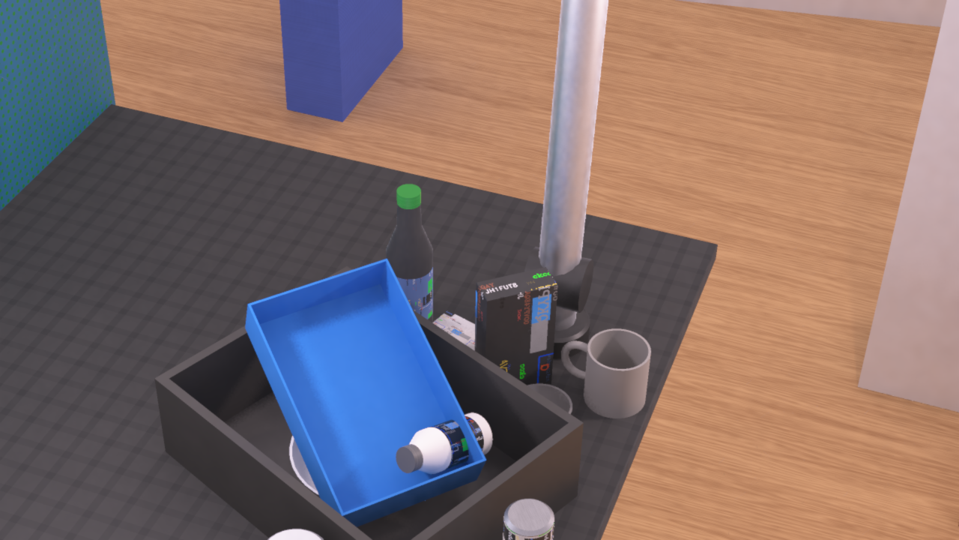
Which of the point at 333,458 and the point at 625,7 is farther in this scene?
the point at 625,7

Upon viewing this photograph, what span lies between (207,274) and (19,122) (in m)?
0.38

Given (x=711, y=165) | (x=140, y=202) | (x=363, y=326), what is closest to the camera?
(x=363, y=326)

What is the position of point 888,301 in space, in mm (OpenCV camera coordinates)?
(841, 64, 3206)

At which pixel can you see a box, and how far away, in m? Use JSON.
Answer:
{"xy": [518, 324], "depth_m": 1.909}

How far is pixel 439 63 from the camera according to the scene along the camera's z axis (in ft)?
14.40

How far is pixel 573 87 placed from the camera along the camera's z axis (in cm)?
183.0

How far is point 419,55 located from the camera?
14.496ft

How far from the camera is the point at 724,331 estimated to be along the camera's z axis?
350.8cm

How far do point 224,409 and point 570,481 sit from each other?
43.8 cm

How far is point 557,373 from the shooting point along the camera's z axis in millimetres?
2013

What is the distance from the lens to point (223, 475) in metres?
1.80

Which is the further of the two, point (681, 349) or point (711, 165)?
point (711, 165)

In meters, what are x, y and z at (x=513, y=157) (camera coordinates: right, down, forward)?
(0.088, -0.289, 4.029)

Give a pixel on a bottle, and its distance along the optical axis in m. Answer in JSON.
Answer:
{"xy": [412, 252], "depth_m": 1.955}

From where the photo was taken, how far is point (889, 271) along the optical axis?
3.16 metres

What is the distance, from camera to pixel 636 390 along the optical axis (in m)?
1.93

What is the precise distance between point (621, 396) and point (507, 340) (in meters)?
0.16

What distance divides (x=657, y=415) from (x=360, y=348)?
61.32 inches
